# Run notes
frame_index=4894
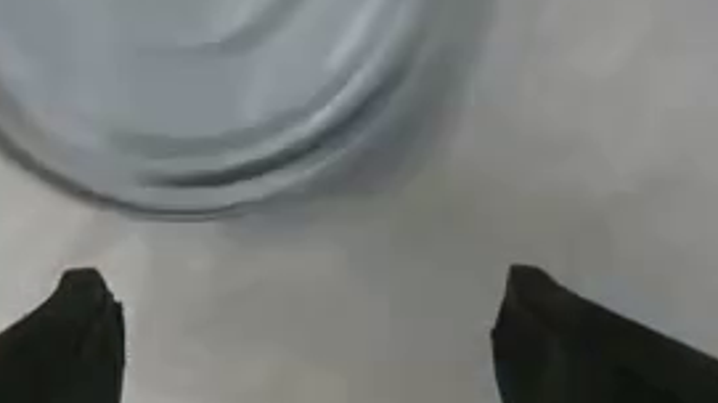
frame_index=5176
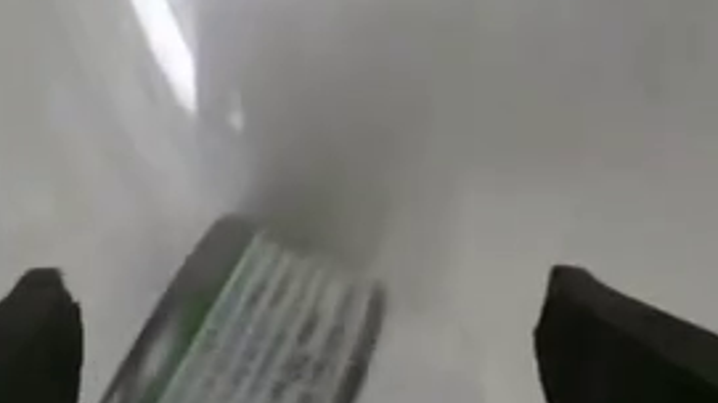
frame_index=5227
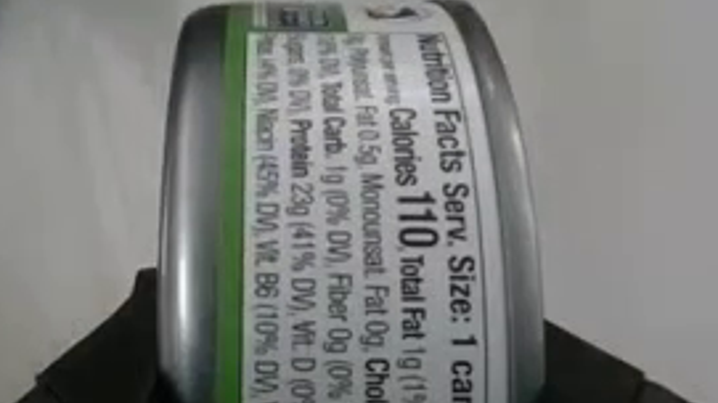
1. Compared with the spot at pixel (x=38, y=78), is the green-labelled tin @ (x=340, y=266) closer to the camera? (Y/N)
Y.
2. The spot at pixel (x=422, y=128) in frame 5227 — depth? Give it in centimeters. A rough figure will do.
8 centimetres.
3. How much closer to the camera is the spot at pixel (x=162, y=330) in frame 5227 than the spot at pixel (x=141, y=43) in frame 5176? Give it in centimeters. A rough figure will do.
11 centimetres.
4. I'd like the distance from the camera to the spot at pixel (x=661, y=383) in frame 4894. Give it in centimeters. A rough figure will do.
8 centimetres.
